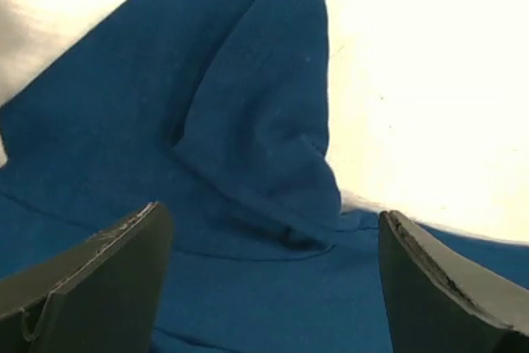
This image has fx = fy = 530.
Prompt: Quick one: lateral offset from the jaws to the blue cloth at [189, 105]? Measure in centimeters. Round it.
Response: Left: 4 centimeters

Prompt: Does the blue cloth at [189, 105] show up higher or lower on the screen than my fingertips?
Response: Higher

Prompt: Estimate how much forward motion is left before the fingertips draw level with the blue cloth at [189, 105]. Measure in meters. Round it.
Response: ~0.09 meters

